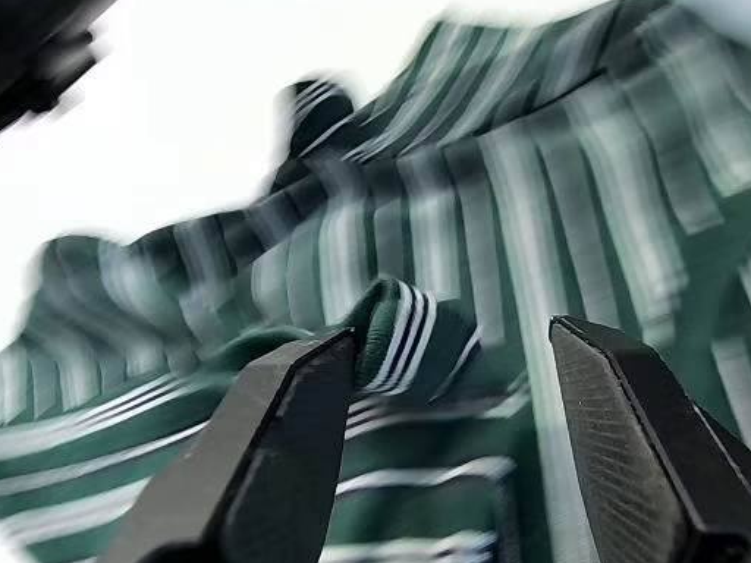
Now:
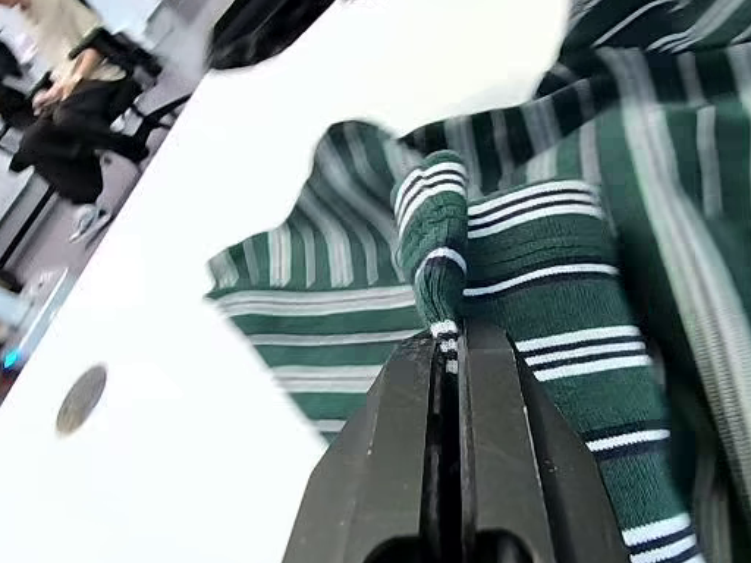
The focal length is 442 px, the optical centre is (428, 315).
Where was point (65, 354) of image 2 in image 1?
out of view
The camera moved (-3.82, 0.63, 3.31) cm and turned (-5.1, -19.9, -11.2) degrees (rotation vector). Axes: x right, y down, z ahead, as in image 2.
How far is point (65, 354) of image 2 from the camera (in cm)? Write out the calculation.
Same point in image 1: out of view, so can't triangulate
Depth by eye: about 36.7 cm
